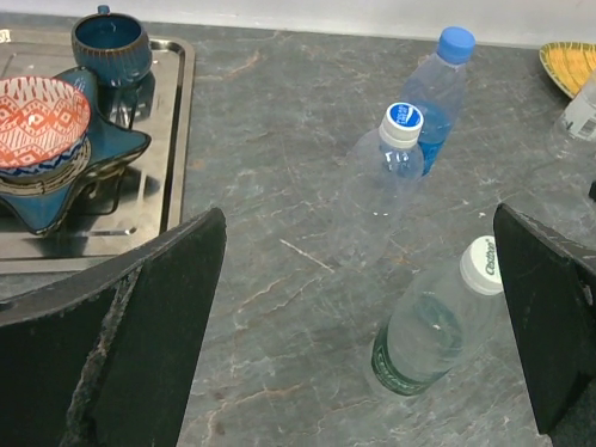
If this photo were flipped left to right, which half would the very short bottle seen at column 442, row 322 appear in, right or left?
Left.
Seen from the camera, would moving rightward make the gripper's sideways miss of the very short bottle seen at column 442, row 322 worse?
No.
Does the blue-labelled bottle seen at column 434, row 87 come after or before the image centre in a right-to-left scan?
Before.
